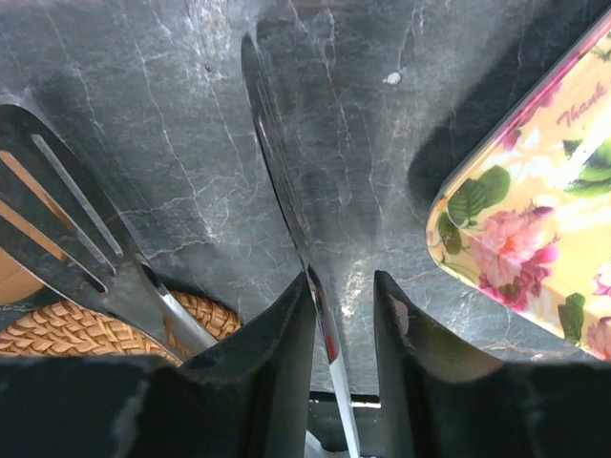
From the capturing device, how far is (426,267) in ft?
0.529

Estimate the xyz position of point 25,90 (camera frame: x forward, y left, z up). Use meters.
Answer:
(0.124, 0.078, 0.039)

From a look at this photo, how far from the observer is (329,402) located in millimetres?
218

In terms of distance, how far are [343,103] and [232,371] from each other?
0.084 metres

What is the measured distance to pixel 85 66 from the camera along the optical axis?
0.390 feet

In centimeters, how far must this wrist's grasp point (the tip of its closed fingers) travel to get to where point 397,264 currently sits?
2.6

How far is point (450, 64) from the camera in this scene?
0.115 meters

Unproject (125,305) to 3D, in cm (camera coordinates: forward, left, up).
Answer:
(14.2, 5.9, -2.5)

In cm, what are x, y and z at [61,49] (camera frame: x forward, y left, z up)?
(11.7, 6.5, 4.8)

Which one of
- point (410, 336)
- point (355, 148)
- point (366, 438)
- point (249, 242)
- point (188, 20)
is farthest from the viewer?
point (366, 438)

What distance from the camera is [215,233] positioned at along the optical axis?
0.152m

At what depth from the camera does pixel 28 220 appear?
0.399ft

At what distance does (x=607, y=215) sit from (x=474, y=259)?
5.2 centimetres

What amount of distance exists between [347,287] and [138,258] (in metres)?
0.078

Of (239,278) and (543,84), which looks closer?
(543,84)

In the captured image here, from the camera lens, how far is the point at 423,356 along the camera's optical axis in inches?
2.95

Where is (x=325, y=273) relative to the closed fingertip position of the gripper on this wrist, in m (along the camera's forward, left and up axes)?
(0.015, 0.006, 0.002)

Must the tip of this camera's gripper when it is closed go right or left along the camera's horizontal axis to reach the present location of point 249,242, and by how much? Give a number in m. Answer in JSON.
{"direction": "left", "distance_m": 0.034}

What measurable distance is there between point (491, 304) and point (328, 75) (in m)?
0.121

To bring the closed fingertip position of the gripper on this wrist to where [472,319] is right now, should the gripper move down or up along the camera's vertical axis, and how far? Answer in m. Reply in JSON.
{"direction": "down", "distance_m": 0.021}

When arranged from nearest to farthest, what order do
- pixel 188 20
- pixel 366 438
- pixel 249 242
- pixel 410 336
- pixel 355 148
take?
pixel 410 336, pixel 188 20, pixel 355 148, pixel 249 242, pixel 366 438

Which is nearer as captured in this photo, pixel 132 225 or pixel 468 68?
pixel 468 68

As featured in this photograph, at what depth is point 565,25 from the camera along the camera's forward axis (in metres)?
0.107

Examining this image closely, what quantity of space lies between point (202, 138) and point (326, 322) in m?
0.091

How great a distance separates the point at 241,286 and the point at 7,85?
0.315ft

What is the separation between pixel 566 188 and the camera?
134mm
